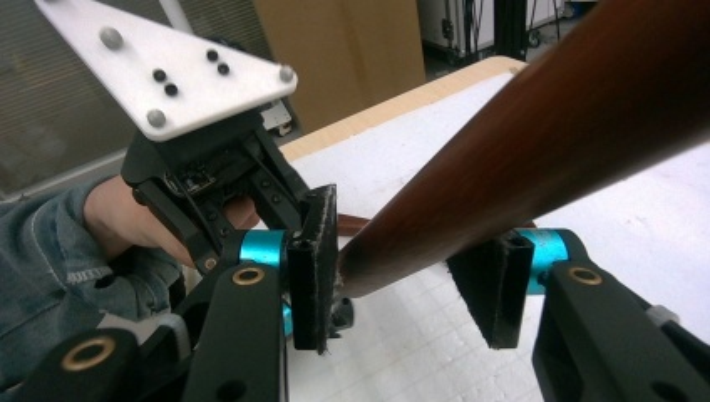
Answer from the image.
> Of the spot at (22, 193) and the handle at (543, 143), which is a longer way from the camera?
The spot at (22, 193)
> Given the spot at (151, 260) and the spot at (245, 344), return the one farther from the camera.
The spot at (151, 260)
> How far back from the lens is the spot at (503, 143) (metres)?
0.05 meters
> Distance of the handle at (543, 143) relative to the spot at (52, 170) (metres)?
2.94 meters
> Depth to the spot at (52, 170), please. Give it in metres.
2.27 meters
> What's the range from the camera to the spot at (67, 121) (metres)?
2.16 meters
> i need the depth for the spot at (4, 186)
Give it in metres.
2.22 meters
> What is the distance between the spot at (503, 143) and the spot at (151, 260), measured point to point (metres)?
0.31 meters
